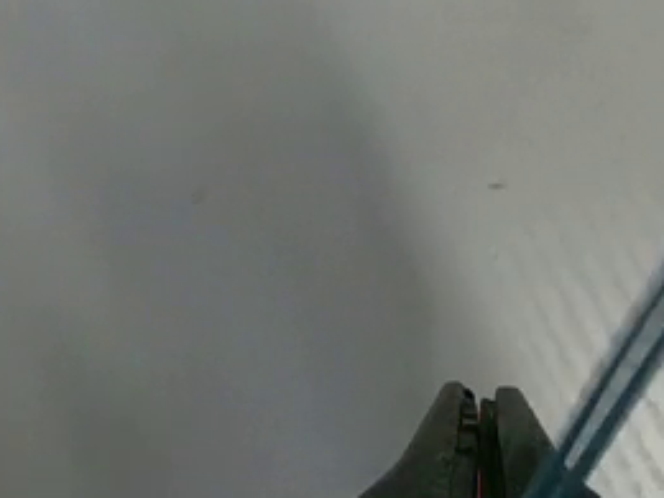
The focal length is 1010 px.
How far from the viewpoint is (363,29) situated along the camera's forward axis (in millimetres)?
195

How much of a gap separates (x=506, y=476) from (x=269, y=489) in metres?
0.097

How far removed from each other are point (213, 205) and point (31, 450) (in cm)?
5.7

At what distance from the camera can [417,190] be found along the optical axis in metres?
0.192

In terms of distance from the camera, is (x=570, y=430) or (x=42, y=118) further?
(x=42, y=118)

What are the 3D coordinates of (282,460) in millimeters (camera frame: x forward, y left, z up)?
(193, 9, -40)

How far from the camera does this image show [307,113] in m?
0.196

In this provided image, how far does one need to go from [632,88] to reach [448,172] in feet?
0.128

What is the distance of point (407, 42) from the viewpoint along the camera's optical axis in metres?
0.194

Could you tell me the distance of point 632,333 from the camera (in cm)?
18.5

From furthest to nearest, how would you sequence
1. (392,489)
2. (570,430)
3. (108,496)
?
(108,496) → (570,430) → (392,489)

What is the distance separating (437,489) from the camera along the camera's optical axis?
3.91 inches

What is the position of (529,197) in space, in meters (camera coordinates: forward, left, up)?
(0.189, -0.038, 0.010)

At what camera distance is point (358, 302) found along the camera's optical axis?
0.193 meters

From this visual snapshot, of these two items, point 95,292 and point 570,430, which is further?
point 95,292

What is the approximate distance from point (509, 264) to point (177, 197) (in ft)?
0.212

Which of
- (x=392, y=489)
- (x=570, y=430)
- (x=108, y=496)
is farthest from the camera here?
(x=108, y=496)

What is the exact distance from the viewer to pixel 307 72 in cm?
19.6

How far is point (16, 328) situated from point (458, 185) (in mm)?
88

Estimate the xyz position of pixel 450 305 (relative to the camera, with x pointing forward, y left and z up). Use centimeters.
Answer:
(19.0, -2.3, -1.1)

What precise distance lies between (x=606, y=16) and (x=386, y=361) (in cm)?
7.9

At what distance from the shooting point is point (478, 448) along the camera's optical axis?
0.115m
